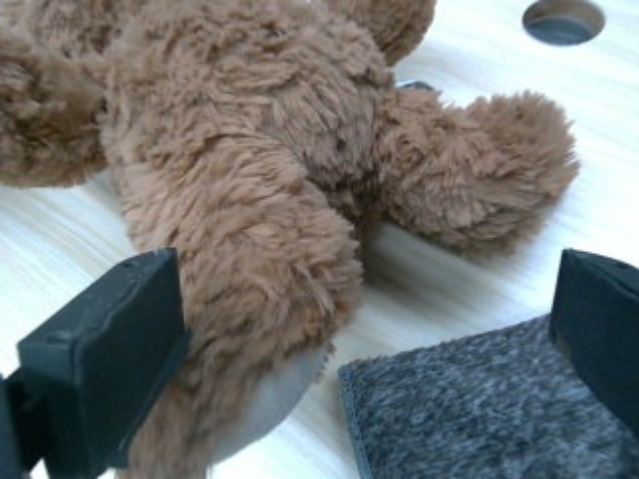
Q: Roughly how far is the surface at (388, 298) from the surface at (456, 326) in the actual scene? [millimetres] No need to be exact.
A: 35 millimeters.
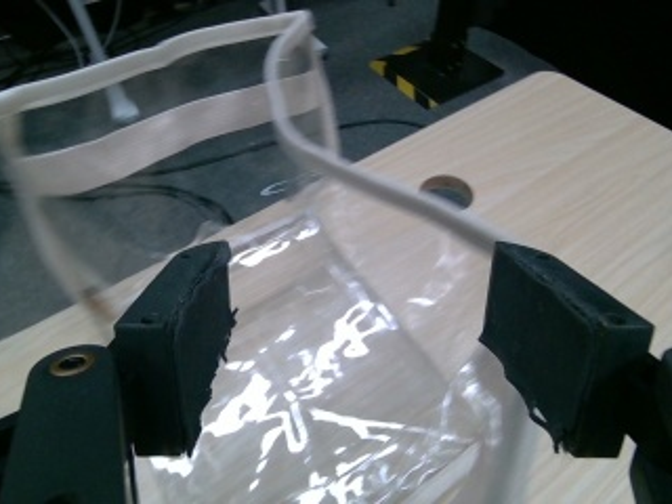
Q: Roughly how far is the surface at (358, 120) from the surface at (488, 467) in the actual scene? [millimetres] No need to be exact.
A: 1345 millimeters.
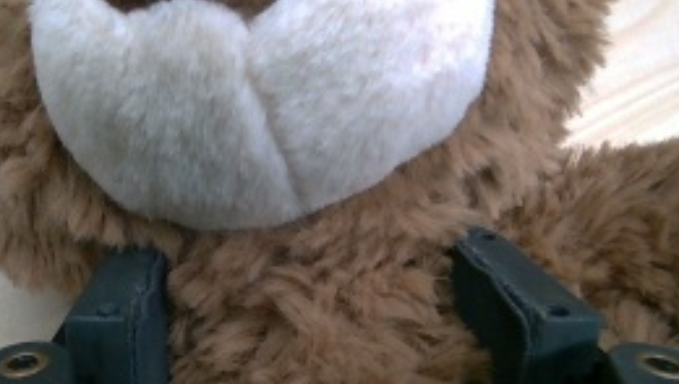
Q: Roughly how far is the surface at (411, 212) from the surface at (643, 367) in the actual scene? [millimetres] No need to be exact.
A: 39 millimeters.
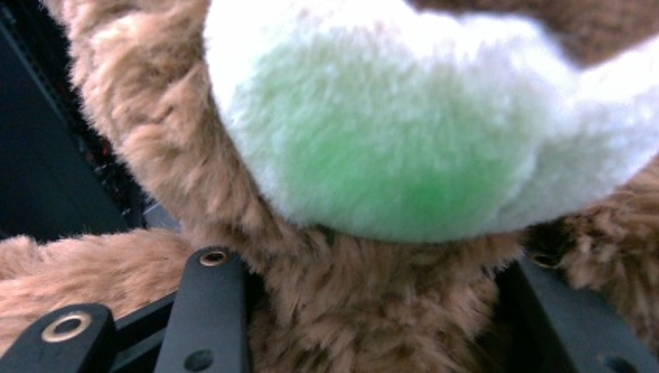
Q: Roughly how far is the surface at (13, 193) from the surface at (36, 188) in the actual scene? [millimetres] No need to be exact.
A: 80 millimeters.
